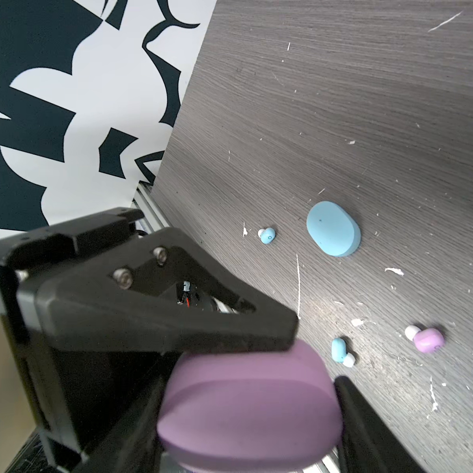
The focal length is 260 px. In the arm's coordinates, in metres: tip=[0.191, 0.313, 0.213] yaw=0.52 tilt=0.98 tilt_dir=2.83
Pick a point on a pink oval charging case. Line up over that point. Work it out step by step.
Pink oval charging case: pixel (248, 413)
Spot straight below the gripper: (254, 389)
Error right in the image ≈ 0.011 m, ignoring height (the point only appears left of the landing spot because of the viewpoint)
Error up in the image ≈ -0.001 m
Image right, in the arm's axes = (cos(yaw), sin(yaw)) = (cos(0.52), sin(0.52)) = (0.868, 0.497)
Image up, in the arm's axes = (-sin(yaw), cos(yaw)) = (-0.497, 0.868)
Move = error right × image right + error up × image up = 0.011 × (0.868, 0.497) + (-0.001) × (-0.497, 0.868) = (0.010, 0.005) m
New position = tip + move = (0.191, 0.313) + (0.010, 0.005) = (0.201, 0.318) m
Length of the move = √(0.010² + 0.005²) = 0.011 m
Already lined up (within 0.02 m)? 0.011 < 0.02, so yes
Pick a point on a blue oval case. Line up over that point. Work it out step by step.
Blue oval case: pixel (332, 229)
Spot straight below the gripper: (254, 389)
Error right in the image ≈ -0.057 m, ignoring height (the point only appears right of the landing spot because of the viewpoint)
Error up in the image ≈ 0.093 m
Image right, in the arm's axes = (cos(yaw), sin(yaw)) = (cos(0.52), sin(0.52)) = (0.868, 0.497)
Image up, in the arm's axes = (-sin(yaw), cos(yaw)) = (-0.497, 0.868)
Move = error right × image right + error up × image up = -0.057 × (0.868, 0.497) + 0.093 × (-0.497, 0.868) = (-0.096, 0.052) m
New position = tip + move = (0.191, 0.313) + (-0.096, 0.052) = (0.095, 0.365) m
Length of the move = √((-0.096)² + 0.052²) = 0.109 m
Already lined up (within 0.02 m)? 0.109 ≥ 0.02, so no
